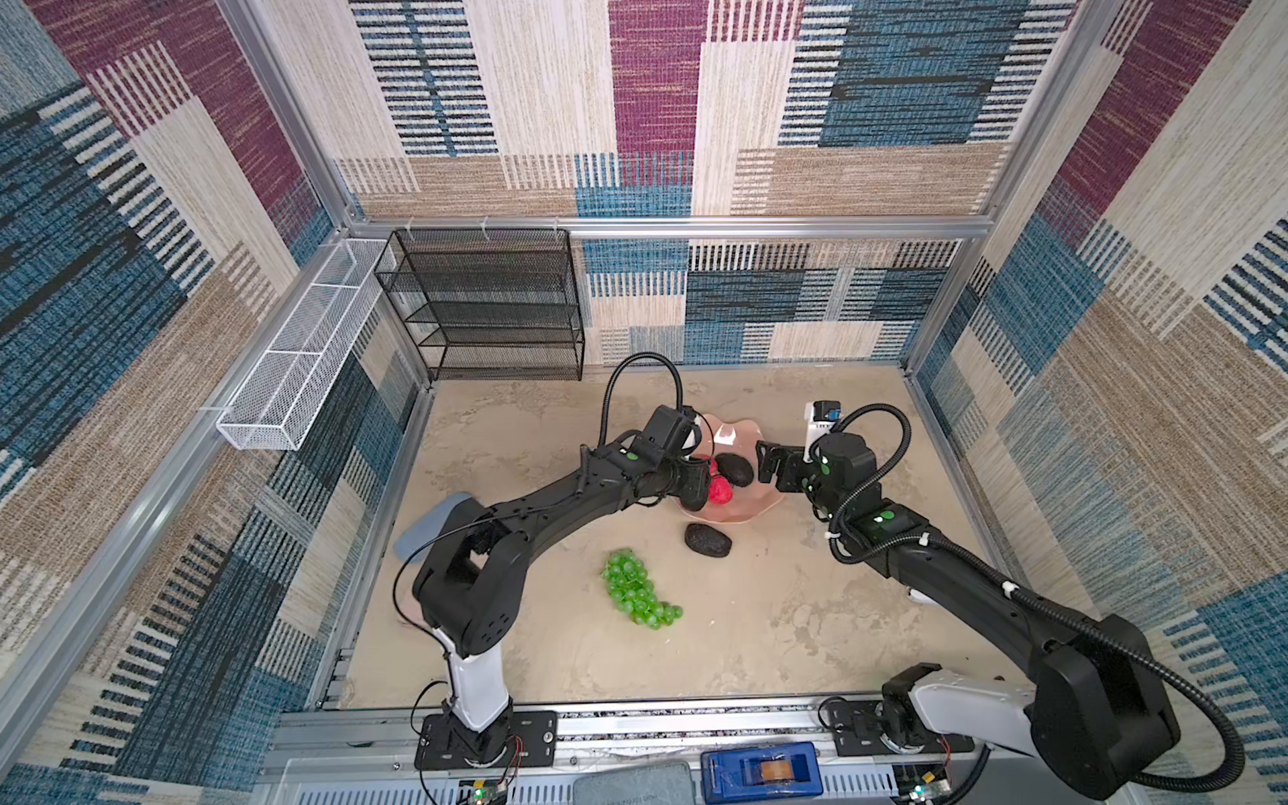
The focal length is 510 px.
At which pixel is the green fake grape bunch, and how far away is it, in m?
(628, 584), 0.870 m
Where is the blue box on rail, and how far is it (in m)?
(777, 771), 0.670 m
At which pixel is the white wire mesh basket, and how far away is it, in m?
(273, 403), 0.720 m
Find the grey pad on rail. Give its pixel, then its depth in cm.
(657, 783), 68.7 cm
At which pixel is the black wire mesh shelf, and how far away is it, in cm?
(467, 301), 111.7 cm
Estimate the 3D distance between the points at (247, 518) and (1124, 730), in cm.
101.4
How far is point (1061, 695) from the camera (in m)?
0.414
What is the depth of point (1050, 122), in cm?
82.0
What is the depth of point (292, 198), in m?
0.827
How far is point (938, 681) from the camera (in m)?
0.621
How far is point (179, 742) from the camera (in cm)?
61.0
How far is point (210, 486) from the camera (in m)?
0.663
